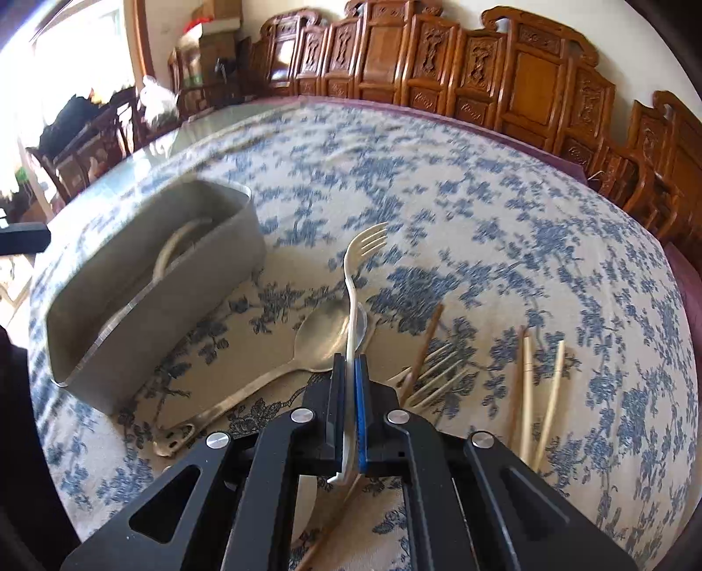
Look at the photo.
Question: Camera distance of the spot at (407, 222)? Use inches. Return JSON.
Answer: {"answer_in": 9.6}

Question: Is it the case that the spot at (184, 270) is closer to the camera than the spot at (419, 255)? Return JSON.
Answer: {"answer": true}

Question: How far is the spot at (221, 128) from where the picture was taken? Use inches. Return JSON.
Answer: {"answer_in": 21.2}

